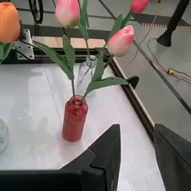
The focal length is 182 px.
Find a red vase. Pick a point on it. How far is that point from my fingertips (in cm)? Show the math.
Where the fingertips would meet: pixel (138, 132), depth ≈ 10.9 cm
Red vase: pixel (74, 118), depth ≈ 40.7 cm
Forward = object depth − fingertip depth = 40.7 − 10.9 = 29.8 cm
Right of the fingertips ≈ -11.3 cm
Down from the fingertips ≈ 1.9 cm
Total distance = √(forward² + right² + down²) = √(29.8² + (-11.3)² + 1.9²) = 31.9 cm
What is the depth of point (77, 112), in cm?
39.9
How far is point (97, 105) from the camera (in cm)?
58.9
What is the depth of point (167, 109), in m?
1.992
